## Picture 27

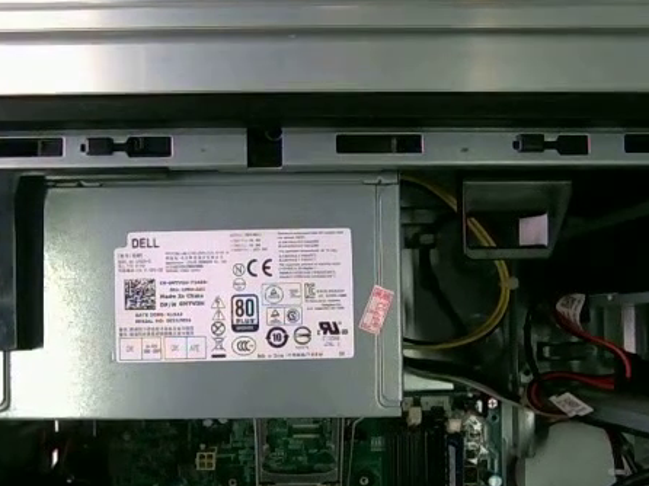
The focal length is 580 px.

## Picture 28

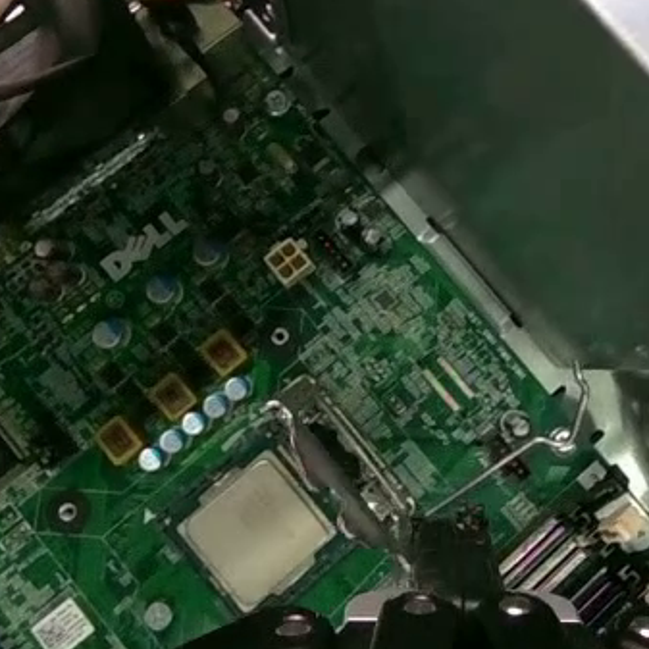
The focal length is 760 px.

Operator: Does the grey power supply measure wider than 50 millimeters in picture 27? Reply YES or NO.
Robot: YES
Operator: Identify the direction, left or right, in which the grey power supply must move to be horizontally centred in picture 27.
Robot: right
